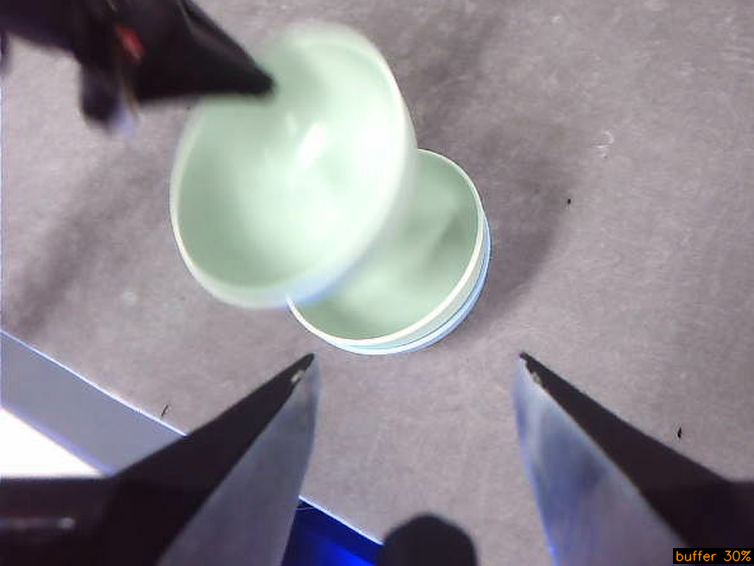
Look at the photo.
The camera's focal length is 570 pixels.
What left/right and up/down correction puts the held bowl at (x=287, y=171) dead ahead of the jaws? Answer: For a straight-on approach to the held bowl at (x=287, y=171), shift the end effector 74 millimetres left and 0 millimetres up.
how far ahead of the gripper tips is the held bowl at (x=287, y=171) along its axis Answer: Counting only the direction the gripper points, the held bowl at (x=287, y=171) is ahead of the jaw tips by 208 millimetres.
